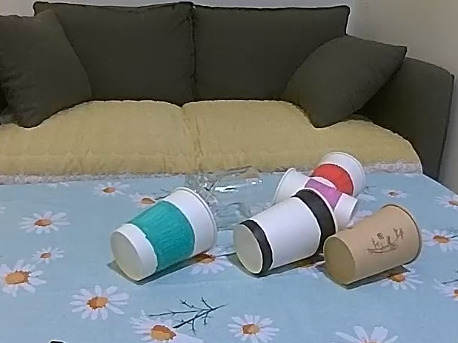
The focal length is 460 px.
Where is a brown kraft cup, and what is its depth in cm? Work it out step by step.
Position in the image: (372, 244)
Edges: (327, 272), (416, 224)
Span in the image = sqrt((416 - 327)^2 + (272 - 224)^2) = 101 px
Real span: about 10.7 cm
Depth = focal length * real span / span in the image = 460 * 10.7 / 101 = 48.7 cm
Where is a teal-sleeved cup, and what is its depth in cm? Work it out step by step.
Position in the image: (164, 244)
Edges: (117, 264), (210, 209)
Span in the image = sqrt((210 - 117)^2 + (264 - 209)^2) = 108 px
Real span: about 11.0 cm
Depth = focal length * real span / span in the image = 460 * 11.0 / 108 = 46.9 cm
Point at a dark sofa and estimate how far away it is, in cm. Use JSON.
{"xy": [190, 72], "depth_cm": 147.2}
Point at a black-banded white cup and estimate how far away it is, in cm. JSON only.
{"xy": [284, 232], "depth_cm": 46.0}
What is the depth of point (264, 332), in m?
0.383
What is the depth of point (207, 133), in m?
1.109
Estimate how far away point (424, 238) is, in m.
0.575
